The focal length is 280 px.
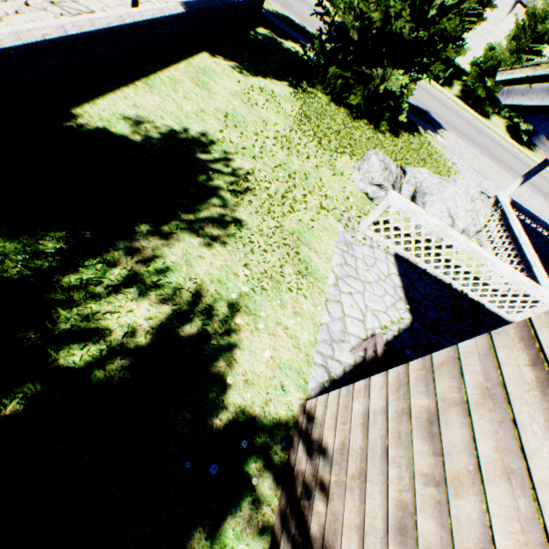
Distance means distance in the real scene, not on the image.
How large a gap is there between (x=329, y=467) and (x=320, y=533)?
1.51ft

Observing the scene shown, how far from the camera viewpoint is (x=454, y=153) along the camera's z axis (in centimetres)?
1461

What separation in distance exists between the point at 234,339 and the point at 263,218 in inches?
98.7

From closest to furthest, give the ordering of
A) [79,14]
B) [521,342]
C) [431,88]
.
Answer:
[521,342]
[79,14]
[431,88]

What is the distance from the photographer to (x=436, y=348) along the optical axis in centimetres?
554

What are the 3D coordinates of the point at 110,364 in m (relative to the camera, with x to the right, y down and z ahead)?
(-1.79, 0.98, 3.05)

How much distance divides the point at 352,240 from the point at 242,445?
184 inches

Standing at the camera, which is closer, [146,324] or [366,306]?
[146,324]

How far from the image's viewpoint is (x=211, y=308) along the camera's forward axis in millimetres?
3869

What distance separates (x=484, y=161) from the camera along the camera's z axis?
16451mm

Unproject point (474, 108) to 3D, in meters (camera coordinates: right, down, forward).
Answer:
(19.18, -15.94, 26.96)

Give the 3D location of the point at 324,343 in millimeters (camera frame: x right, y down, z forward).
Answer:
(781, 1086, 4451)

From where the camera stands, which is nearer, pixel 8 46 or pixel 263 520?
pixel 263 520

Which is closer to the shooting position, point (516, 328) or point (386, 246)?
point (516, 328)

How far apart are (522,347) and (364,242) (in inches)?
199

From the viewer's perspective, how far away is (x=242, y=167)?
19.7ft

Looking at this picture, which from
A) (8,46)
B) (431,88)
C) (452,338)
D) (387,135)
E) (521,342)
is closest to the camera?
(521,342)

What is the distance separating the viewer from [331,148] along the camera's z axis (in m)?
8.24

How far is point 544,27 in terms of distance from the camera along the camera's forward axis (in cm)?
2093

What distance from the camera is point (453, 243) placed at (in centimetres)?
630

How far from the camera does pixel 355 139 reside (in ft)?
31.4

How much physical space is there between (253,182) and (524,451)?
5.47m

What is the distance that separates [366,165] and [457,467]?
7718 millimetres
